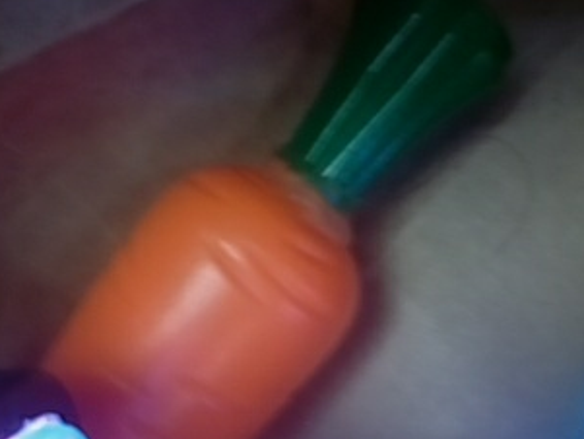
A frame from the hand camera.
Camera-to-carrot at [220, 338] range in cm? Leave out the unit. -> 7.6
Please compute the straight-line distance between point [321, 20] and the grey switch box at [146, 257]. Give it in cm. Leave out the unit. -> Grey switch box not visible.
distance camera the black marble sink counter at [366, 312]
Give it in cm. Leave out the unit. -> No black marble sink counter visible.
